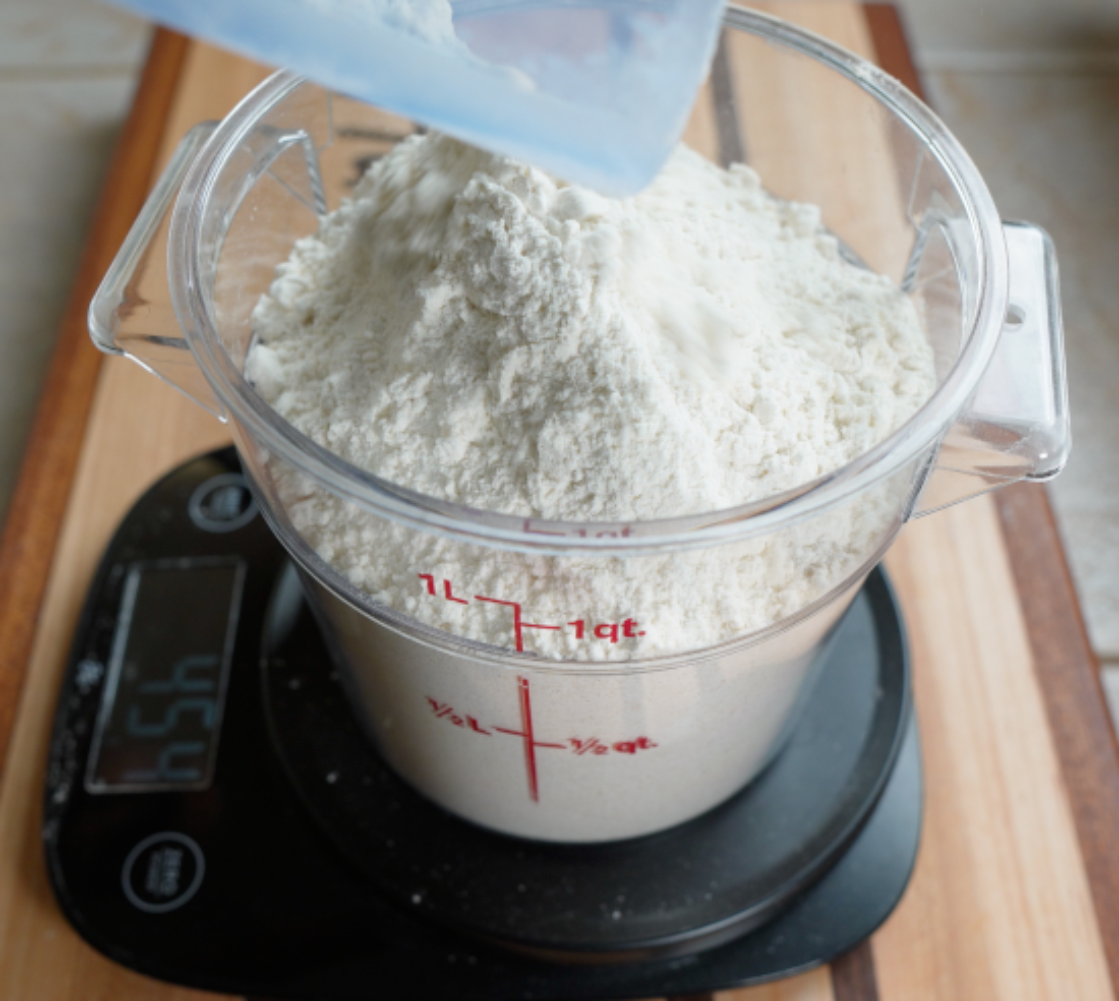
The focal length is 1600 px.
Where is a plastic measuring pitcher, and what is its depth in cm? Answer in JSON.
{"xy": [798, 538], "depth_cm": 30.2}
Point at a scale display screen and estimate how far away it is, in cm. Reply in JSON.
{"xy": [167, 676], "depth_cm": 43.3}
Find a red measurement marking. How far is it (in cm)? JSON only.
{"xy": [527, 737], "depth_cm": 33.9}
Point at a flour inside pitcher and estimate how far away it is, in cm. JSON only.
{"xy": [582, 391], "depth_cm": 29.4}
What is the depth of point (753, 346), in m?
0.311
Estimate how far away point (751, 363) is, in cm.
30.9
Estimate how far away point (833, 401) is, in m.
0.315
